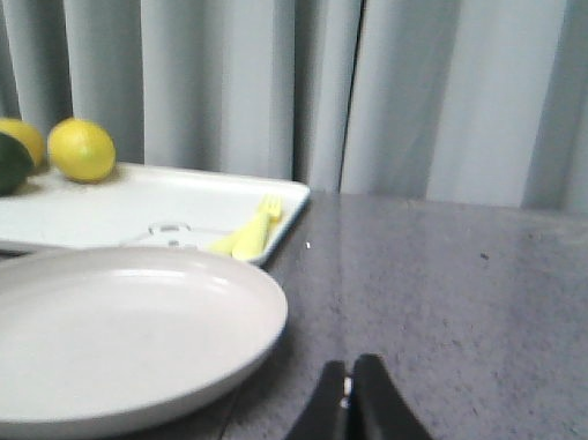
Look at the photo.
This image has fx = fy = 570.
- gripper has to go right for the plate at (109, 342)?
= No
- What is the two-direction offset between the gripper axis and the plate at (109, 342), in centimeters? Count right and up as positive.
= -14.3, -9.9
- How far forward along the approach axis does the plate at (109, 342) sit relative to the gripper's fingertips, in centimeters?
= 19.4
